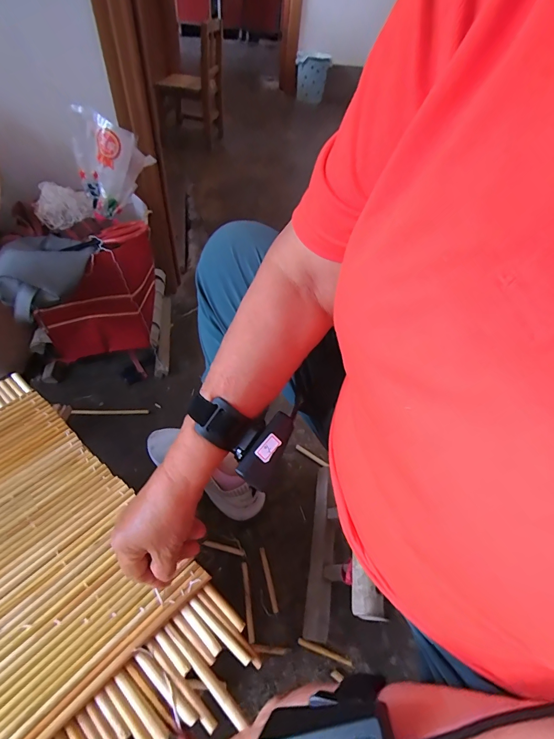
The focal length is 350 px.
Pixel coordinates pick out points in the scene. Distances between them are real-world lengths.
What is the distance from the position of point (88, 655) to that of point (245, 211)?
1.761 m

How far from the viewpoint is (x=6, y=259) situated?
510 mm

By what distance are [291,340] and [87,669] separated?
1.138ft

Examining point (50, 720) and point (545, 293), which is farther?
point (50, 720)

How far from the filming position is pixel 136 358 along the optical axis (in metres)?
0.853

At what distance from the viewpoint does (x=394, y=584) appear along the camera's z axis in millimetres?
270

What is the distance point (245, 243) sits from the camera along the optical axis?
17.62 inches

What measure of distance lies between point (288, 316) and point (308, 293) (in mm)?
29

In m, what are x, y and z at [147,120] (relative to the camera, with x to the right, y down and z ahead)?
(-0.329, -0.630, 0.900)

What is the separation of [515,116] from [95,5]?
82.2 centimetres

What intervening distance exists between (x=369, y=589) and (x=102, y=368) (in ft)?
2.480

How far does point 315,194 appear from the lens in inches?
10.87

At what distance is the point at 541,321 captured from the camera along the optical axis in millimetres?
136

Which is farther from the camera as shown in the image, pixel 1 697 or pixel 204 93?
pixel 204 93

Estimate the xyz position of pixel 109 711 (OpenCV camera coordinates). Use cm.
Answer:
(-14.4, 29.5, 30.6)

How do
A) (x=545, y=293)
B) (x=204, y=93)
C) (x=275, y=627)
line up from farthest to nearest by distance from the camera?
(x=204, y=93) > (x=275, y=627) > (x=545, y=293)

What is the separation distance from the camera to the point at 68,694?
0.306 m

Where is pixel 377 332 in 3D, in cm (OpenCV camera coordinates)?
(6.0, -2.2, 21.1)

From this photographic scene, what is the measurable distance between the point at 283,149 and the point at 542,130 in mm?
2155

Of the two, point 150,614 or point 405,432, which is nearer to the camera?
point 405,432

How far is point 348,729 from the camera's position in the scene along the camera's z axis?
181 millimetres

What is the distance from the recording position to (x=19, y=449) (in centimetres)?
44.4

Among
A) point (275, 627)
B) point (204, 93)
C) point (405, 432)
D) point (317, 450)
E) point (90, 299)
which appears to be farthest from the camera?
point (204, 93)
